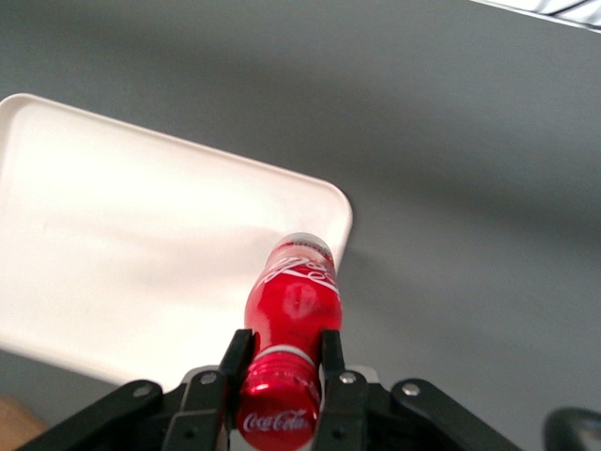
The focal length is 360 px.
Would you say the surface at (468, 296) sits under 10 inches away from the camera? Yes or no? No.
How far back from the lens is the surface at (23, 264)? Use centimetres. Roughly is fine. Around 39 centimetres.
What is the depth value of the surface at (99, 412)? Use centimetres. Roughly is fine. Around 9 centimetres.
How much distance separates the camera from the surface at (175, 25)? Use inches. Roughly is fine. Around 14 inches.
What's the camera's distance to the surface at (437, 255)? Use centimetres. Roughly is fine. Around 38 centimetres.
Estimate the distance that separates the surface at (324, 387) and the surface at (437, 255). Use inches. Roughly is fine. Around 12 inches.
